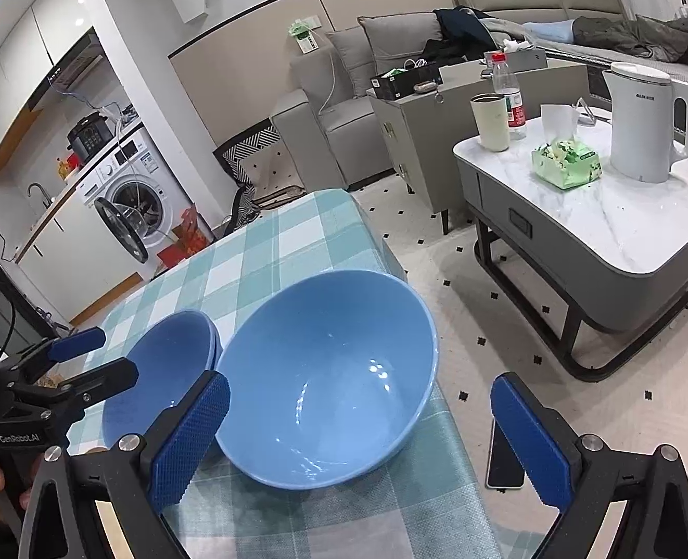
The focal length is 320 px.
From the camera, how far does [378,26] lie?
121.5cm

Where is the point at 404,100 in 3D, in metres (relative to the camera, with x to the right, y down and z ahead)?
(0.157, -0.482, 0.752)

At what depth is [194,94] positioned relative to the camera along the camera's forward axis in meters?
1.709

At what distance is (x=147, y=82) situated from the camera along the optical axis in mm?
1206

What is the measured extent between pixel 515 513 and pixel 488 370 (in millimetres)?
341

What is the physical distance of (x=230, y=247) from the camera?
23.14 inches

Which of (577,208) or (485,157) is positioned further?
(485,157)

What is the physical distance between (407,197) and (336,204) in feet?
2.865

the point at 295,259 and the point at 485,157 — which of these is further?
the point at 485,157

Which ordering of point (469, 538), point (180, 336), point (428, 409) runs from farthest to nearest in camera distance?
point (180, 336)
point (428, 409)
point (469, 538)

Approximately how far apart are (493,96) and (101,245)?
233.2cm

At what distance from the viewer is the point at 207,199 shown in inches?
66.08

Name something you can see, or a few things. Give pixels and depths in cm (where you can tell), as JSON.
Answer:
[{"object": "darker bowl", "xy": [163, 379], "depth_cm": 31.2}, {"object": "phone", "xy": [504, 462], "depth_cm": 50.1}, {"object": "lighter bowl", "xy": [330, 384], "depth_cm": 26.2}, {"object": "white kettle", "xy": [647, 124]}, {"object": "marble-topped coffee table", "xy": [658, 233]}]

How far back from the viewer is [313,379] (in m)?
0.266

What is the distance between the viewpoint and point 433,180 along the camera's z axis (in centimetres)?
89.0

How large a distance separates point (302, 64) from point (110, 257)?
1802 millimetres

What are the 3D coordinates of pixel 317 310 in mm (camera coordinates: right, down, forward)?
(-23, 27, 270)

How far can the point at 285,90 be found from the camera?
1.806 metres
